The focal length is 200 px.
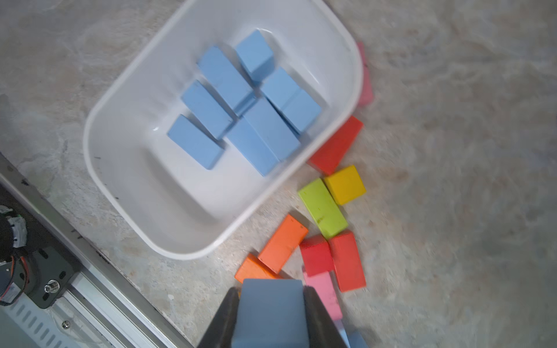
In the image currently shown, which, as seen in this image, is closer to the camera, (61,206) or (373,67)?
(373,67)

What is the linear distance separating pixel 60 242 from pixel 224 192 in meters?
0.22

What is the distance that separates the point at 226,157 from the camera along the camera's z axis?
0.24 metres

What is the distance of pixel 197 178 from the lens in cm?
24.1

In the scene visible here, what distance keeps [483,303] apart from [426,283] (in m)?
0.07

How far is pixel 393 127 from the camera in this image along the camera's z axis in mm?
227

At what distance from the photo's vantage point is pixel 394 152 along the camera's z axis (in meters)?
0.23

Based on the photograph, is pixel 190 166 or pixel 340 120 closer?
pixel 340 120

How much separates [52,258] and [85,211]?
0.07m

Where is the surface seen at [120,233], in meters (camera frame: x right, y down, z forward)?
(-0.193, 0.059, 0.252)

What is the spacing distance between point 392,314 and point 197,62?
1.147 feet

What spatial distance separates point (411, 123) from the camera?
0.742 ft

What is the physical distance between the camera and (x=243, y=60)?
0.655 ft

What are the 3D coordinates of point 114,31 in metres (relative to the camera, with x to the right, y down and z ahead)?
(-0.195, -0.180, 0.245)

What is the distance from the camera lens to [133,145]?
22.9 centimetres

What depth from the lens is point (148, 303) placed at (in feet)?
0.83

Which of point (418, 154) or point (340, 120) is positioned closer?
point (340, 120)

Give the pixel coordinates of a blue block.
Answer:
(271, 314)
